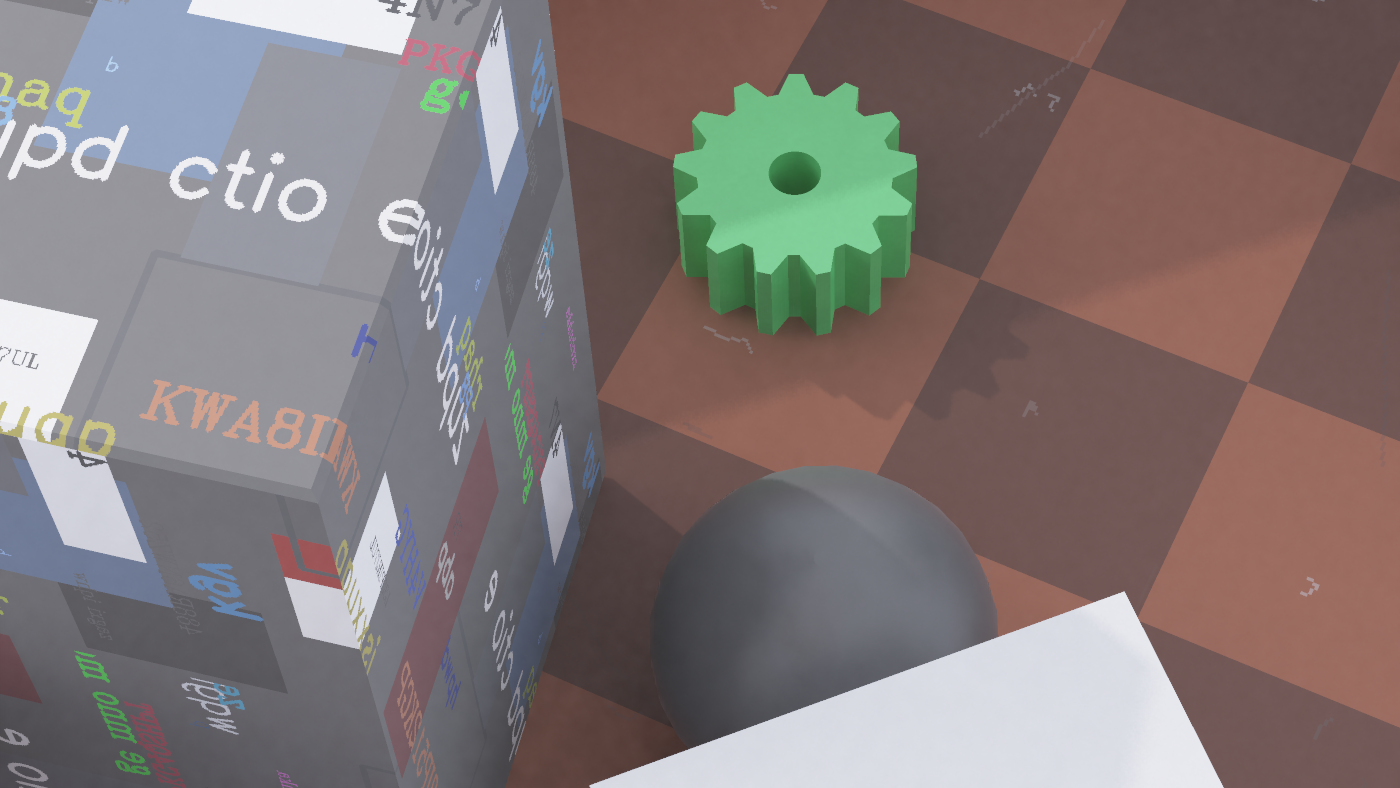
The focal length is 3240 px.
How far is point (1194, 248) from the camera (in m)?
0.419
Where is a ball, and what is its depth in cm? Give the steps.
Position in the image: (808, 598)
Opposite edges: (650, 640), (958, 528)
Apparent size = √((958 − 650)² + (640 − 528)²) = 328 px
Physical size ≈ 3.7 cm
Depth = focal length × physical size / apparent size = 3240 × 3.7 / 328 = 36.5 cm
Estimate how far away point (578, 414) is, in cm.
38.0
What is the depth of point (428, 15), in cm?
30.3
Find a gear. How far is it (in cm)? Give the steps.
Position in the image: (795, 205)
Opposite edges: (795, 74), (795, 316)
Apparent size = 316 − 74 = 242 px
Physical size ≈ 3.1 cm
Depth = focal length × physical size / apparent size = 3240 × 3.1 / 242 = 41.5 cm
